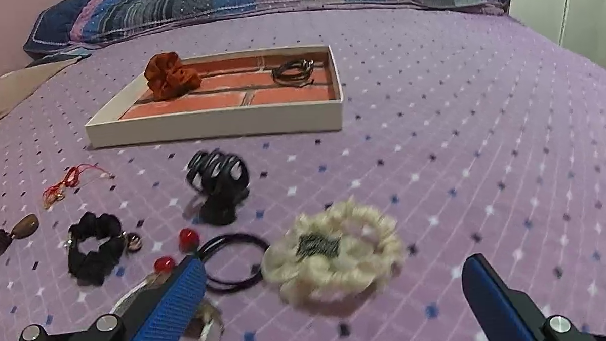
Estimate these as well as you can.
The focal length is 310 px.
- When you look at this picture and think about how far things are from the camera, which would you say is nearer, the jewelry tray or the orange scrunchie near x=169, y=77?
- the jewelry tray
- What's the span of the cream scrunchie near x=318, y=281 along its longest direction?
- 89 millimetres
